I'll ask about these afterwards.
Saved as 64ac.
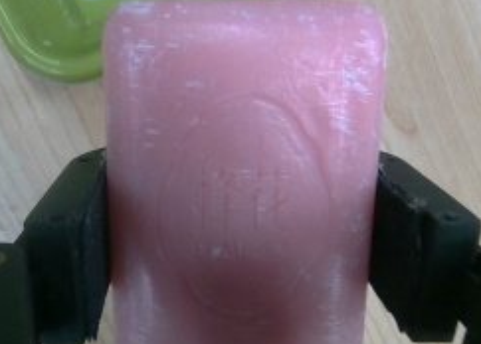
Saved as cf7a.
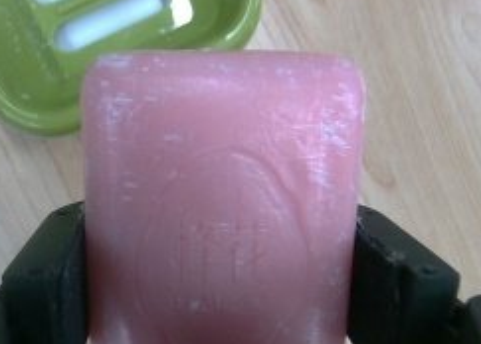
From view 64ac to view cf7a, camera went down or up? up
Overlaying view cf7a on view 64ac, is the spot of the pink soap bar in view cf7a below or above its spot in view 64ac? below
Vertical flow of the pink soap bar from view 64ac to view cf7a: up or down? down
